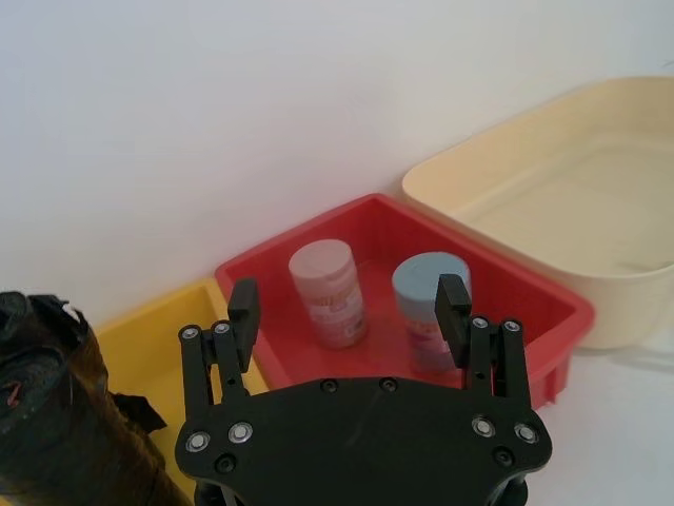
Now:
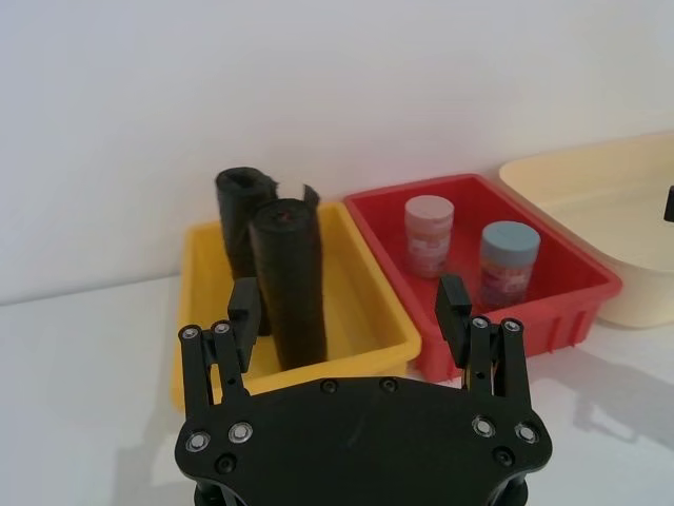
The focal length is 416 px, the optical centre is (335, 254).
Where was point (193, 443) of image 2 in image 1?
on the gripper
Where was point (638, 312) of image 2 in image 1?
[620, 331]
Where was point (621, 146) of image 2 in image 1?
[531, 120]
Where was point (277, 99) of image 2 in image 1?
[61, 168]
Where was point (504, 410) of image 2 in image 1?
on the gripper
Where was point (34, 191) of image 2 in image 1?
out of view
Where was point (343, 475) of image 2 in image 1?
on the gripper
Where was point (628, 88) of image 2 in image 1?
[518, 55]
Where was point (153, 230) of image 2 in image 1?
out of view
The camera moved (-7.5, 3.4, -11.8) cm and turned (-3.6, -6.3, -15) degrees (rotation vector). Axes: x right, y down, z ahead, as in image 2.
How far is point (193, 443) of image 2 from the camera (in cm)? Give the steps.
Match in image 1: it moves with the camera, so can't triangulate
Depth ≈ 10.1 cm
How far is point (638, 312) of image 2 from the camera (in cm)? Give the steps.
Match in image 1: (620, 331)
Lens distortion: small
Without the rotation = (620, 331) rotated by (3.6, 6.3, 15) degrees = (658, 392)
Parallax in y = 392 − 312 = 80 px
Pixels from centre = 392 − 254 = 138 px
Depth = (focal length × move down − pixels from centre × move ahead) ÷ parallax = (416 × 3.4 − 138 × (-11.8)) ÷ 80 = (1414.4 − (-1628.4)) ÷ 80 = 3042.8 ÷ 80 = 38.0 cm
